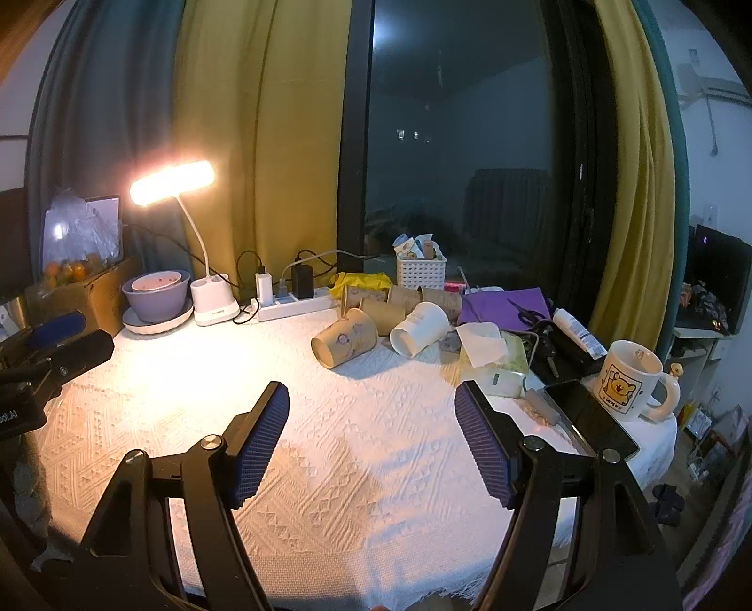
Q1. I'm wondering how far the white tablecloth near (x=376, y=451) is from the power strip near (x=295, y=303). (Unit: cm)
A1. 38.2 cm

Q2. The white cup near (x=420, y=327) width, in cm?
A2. 5.9 cm

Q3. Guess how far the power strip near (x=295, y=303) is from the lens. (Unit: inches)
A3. 23.0 in

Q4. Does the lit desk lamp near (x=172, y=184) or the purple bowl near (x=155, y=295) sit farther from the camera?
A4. The purple bowl

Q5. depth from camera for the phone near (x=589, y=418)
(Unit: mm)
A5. 273 mm

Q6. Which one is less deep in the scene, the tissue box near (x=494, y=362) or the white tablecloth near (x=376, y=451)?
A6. The white tablecloth

